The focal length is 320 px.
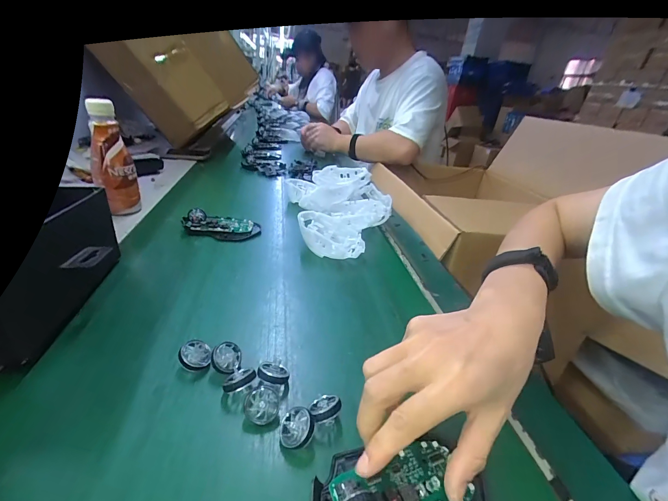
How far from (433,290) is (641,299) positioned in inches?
8.15

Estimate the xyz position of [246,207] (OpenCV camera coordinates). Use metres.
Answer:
(-0.205, -0.101, 0.746)

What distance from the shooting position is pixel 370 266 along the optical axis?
0.457m

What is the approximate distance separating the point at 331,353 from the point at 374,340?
0.050 m

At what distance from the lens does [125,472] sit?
0.202m

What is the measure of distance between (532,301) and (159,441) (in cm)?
28.6

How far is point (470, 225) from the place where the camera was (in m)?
0.739

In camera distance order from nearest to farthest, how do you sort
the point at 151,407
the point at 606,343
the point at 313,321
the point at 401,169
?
the point at 151,407 → the point at 313,321 → the point at 606,343 → the point at 401,169

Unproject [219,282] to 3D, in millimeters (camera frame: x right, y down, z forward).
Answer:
(-140, 39, 388)

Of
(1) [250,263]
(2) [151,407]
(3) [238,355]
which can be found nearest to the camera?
(2) [151,407]

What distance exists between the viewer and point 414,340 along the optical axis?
216 millimetres

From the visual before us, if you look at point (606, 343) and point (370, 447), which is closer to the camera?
point (370, 447)

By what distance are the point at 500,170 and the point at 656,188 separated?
0.903 meters

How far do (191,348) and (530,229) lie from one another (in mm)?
367

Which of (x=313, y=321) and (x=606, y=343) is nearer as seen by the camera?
(x=313, y=321)

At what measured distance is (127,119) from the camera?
1.221 m

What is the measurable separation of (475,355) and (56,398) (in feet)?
1.017

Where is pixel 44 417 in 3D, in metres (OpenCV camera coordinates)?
(-0.211, 0.122, 0.233)

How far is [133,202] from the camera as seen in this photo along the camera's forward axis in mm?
529

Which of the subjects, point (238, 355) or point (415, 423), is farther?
point (238, 355)

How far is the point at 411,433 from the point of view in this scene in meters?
0.183

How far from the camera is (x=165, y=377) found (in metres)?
0.265

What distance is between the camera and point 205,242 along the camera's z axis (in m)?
0.479
